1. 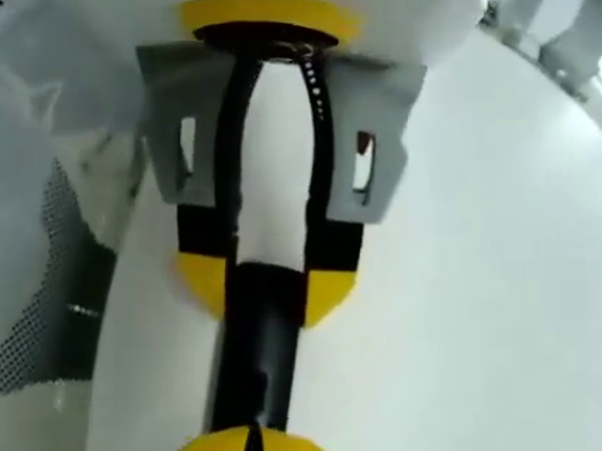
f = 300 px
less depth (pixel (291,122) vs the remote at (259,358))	the remote at (259,358)
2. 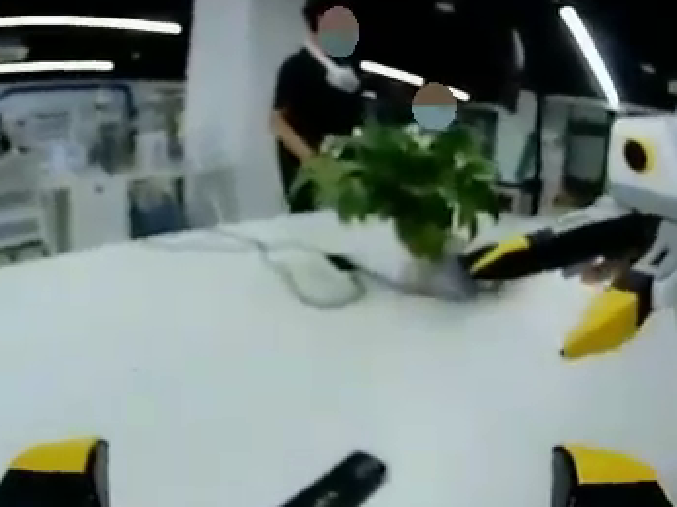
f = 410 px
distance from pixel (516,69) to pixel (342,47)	84.5cm
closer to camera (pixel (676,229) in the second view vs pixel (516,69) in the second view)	pixel (676,229) in the second view
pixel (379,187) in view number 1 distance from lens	10.7cm
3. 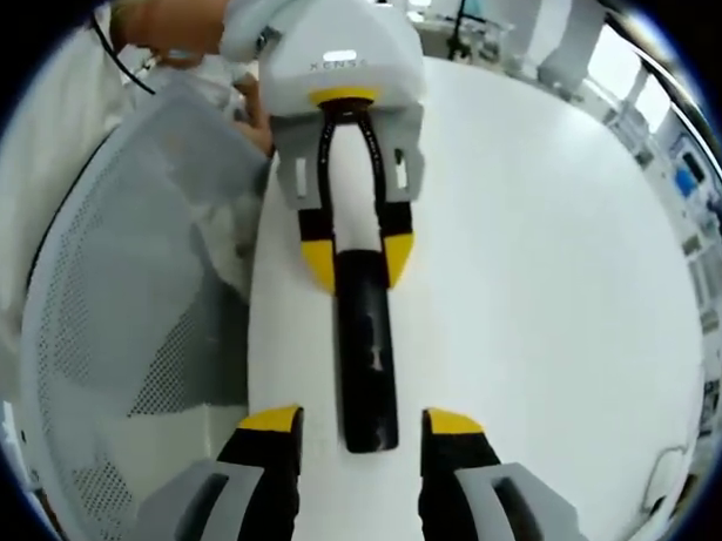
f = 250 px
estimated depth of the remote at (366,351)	17.0cm
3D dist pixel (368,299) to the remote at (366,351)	3.9cm
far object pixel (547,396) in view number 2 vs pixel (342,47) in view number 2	pixel (342,47) in view number 2
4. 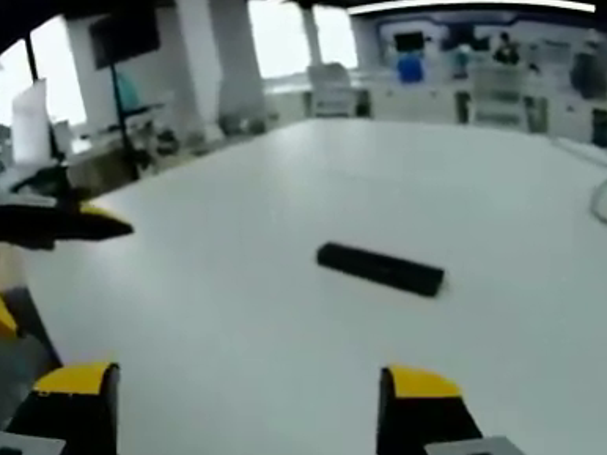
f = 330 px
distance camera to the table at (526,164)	63.2cm
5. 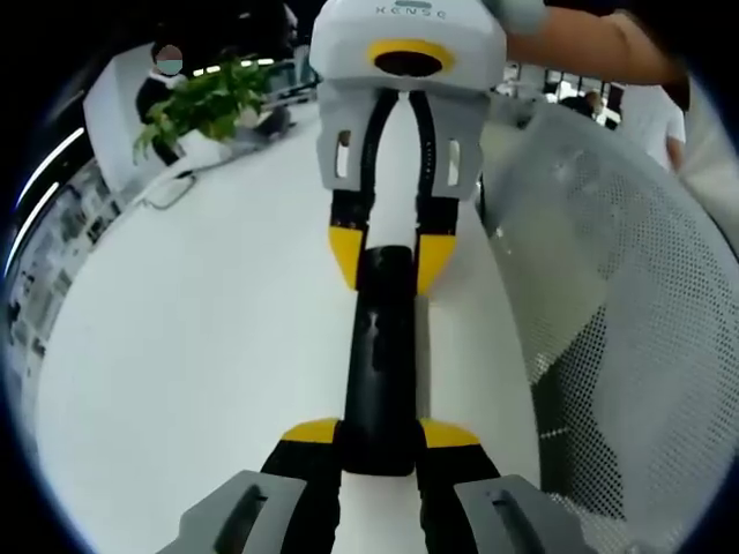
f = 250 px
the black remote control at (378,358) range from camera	12.9cm
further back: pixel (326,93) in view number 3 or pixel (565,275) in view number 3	pixel (565,275) in view number 3
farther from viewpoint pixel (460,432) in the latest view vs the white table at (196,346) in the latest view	the white table at (196,346) in the latest view
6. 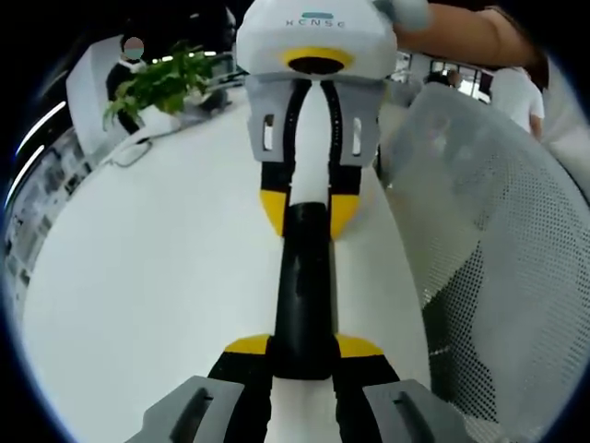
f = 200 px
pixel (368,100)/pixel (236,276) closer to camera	pixel (368,100)
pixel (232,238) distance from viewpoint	19.0cm
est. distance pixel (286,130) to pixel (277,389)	18.0cm
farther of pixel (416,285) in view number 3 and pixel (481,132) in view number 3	pixel (481,132) in view number 3
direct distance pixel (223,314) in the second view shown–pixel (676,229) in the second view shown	59.7cm
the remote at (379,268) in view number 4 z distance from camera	35.7cm
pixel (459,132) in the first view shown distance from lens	26.9cm
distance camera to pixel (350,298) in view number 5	19.5cm
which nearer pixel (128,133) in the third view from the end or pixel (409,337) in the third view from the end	pixel (409,337) in the third view from the end
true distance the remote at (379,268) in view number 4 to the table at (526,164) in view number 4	54.4cm
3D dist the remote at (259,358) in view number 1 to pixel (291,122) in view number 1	17.6cm
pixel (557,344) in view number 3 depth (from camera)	18.5cm
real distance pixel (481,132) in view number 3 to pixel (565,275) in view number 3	24.7cm
